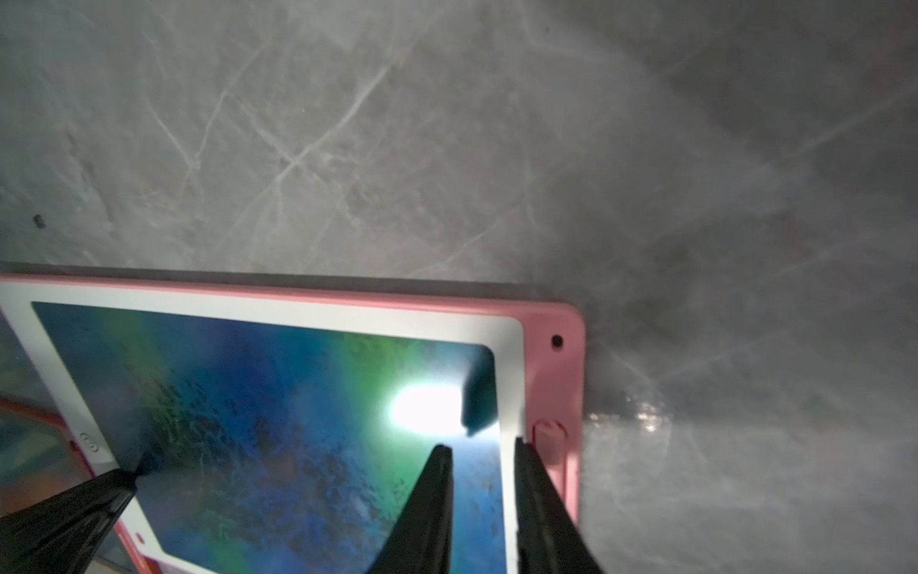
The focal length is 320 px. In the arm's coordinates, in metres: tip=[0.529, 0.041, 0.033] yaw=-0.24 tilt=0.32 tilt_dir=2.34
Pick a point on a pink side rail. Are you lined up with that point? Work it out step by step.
Pink side rail: at (554, 388)
Spot straight below the gripper: (475, 438)
Error right in the picture: about 0.023 m
Error up in the picture: about 0.023 m
Picture right, in the arm's axes = (cos(yaw), sin(yaw)) = (cos(-0.24), sin(-0.24)) = (0.971, -0.238)
Picture up, in the arm's axes = (-sin(yaw), cos(yaw)) = (0.238, 0.971)
Move = error right * picture right + error up * picture up = 0.023 * (0.971, -0.238) + 0.023 * (0.238, 0.971) = (0.028, 0.017) m
Goal = tip + move = (0.529, 0.041) + (0.028, 0.017) = (0.557, 0.058) m
Distance to move = sqrt(0.028^2 + 0.017^2) = 0.033 m
Lined up (within 0.02 m)? 0.033 >= 0.02, so no
